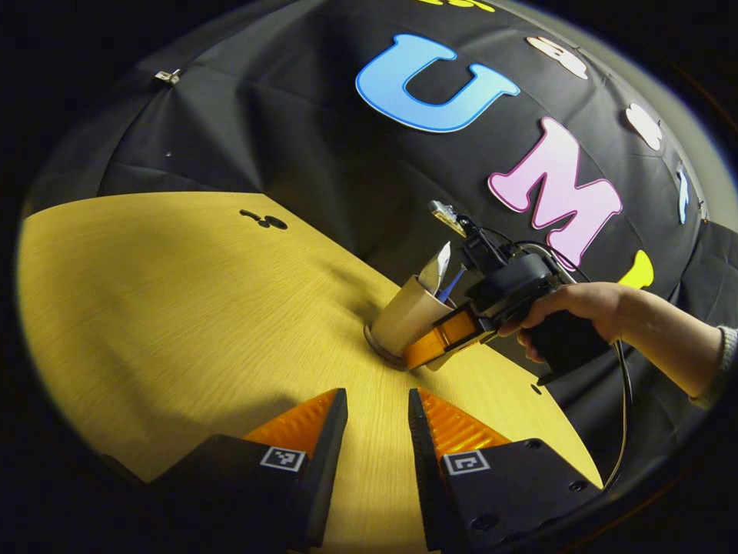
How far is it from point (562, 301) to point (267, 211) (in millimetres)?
542

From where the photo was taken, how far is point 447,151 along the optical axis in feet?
1.426

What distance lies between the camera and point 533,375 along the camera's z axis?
27.06 inches

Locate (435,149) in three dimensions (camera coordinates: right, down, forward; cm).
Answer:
(13.4, -30.3, 43.7)

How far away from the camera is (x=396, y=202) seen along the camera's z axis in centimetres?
52.0

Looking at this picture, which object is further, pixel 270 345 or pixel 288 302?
pixel 288 302

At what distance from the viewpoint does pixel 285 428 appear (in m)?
0.089

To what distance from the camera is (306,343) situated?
0.230 m

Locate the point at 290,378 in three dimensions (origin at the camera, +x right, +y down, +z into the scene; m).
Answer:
(-0.065, 0.093, 0.176)

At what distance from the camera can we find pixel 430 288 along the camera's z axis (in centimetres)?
28.1

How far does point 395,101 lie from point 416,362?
0.548 m

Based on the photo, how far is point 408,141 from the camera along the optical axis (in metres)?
0.439

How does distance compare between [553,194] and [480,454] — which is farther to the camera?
[553,194]

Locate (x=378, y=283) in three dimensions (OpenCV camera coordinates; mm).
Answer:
(21, 16, 543)

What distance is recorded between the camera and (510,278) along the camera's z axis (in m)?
0.185

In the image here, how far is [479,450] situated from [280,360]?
172 mm

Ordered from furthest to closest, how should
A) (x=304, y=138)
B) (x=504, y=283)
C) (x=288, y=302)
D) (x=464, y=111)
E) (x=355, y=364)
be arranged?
(x=304, y=138)
(x=464, y=111)
(x=288, y=302)
(x=355, y=364)
(x=504, y=283)

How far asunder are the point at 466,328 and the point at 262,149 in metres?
0.616

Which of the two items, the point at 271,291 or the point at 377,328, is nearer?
the point at 271,291

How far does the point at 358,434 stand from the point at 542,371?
0.867 metres

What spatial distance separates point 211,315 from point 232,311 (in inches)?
0.96

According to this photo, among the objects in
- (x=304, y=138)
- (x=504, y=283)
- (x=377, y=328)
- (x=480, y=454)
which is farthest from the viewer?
(x=304, y=138)

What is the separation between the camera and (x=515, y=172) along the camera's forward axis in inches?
16.59
